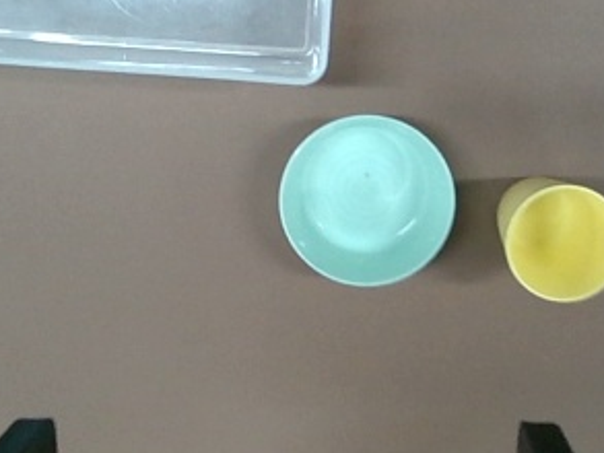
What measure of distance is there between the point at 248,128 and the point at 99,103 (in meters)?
0.109

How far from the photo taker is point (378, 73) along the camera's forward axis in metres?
0.565

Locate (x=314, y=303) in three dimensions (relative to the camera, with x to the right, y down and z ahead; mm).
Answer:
(10, 57, 611)

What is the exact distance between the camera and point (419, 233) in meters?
0.575

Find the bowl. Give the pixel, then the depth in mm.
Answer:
[367, 200], 589 mm

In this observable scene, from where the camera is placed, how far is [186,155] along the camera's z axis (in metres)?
0.587

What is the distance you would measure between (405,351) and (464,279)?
0.238 feet

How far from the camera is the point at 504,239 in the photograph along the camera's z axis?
1.766 ft

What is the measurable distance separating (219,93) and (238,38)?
0.138ft

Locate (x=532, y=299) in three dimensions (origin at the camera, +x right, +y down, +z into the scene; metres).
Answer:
(0.175, 0.055, 0.602)

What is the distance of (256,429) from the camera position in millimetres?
639

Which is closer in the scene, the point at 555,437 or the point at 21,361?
the point at 555,437

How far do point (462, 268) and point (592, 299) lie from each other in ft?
0.335

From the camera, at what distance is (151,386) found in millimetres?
633

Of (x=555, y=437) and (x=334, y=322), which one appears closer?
(x=555, y=437)

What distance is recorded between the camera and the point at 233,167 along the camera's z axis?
0.588 metres

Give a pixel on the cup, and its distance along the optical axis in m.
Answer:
(561, 239), 0.566 m

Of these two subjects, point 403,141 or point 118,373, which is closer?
point 403,141

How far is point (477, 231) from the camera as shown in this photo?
591mm
